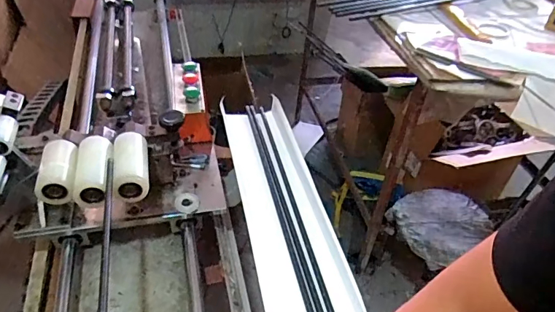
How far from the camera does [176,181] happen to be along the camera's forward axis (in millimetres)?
907

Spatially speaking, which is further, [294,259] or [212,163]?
[212,163]

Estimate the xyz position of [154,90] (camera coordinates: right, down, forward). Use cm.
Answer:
(-39.0, -20.6, 138.2)

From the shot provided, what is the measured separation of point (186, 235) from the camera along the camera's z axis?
88.5 cm

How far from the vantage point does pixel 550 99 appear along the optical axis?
3.219 feet

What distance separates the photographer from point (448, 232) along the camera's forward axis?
1.306 m

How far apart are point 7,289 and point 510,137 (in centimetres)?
201.8

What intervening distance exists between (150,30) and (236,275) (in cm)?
119.0

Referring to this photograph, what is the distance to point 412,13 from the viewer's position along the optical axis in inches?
49.69

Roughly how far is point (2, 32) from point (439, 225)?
6.798 ft

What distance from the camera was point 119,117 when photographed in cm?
92.4

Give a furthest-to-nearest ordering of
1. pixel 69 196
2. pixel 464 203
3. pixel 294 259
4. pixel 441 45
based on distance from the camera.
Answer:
pixel 464 203 → pixel 441 45 → pixel 294 259 → pixel 69 196

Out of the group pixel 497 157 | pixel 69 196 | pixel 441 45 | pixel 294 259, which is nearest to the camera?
pixel 69 196

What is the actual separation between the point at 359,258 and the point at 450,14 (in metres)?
0.906

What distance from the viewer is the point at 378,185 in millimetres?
1734

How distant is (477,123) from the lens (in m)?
1.851

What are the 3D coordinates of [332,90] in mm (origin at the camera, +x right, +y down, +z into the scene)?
(300, -357, 2395)

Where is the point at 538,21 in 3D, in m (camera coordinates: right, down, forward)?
(0.750, -0.386, 1.289)

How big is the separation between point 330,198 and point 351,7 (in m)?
1.015

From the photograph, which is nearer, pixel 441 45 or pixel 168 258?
pixel 168 258

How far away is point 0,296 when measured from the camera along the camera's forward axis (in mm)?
1503

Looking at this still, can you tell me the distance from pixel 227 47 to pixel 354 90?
1.180m

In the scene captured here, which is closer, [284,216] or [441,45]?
[284,216]
